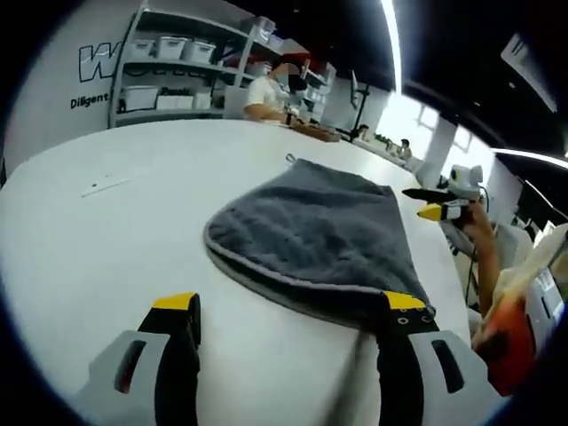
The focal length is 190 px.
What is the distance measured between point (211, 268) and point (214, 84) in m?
2.954

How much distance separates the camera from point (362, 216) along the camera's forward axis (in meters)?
0.275

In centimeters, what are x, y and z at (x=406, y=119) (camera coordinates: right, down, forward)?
(332.1, -261.4, 399.5)

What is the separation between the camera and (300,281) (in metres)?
0.148

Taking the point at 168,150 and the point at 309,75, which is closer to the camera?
the point at 168,150

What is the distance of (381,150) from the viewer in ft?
8.740

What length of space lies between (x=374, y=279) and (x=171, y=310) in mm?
167

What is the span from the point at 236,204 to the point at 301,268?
11.5 centimetres

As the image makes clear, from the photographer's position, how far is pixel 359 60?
134.23 inches

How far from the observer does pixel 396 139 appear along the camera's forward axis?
434.1 centimetres

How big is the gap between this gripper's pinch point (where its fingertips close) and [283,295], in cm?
3.1

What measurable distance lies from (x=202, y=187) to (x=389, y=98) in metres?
5.734

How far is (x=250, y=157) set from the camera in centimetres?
44.7

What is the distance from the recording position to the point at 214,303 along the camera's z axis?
5.06 inches

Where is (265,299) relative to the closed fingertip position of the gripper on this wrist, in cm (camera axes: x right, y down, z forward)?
(-1.6, 2.2, 2.2)

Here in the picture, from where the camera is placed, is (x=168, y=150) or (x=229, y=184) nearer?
(x=229, y=184)

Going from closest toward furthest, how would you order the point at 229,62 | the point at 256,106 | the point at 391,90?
the point at 256,106 < the point at 229,62 < the point at 391,90

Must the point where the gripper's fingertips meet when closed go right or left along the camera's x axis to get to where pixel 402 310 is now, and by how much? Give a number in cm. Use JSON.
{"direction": "right", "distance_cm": 6.8}

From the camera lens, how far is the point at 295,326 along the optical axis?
0.131 m

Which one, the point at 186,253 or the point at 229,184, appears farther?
the point at 229,184

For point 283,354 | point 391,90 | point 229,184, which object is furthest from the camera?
point 391,90

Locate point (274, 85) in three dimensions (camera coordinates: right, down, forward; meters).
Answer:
(-0.102, -0.998, 1.229)

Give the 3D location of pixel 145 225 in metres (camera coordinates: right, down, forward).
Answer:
(-0.160, 0.014, 0.167)

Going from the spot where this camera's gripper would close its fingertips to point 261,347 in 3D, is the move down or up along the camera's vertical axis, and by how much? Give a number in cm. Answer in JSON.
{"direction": "down", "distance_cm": 4.5}

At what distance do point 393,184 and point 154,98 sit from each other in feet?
7.498

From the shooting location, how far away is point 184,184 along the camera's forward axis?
26.1 cm

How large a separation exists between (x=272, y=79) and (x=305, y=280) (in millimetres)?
1557
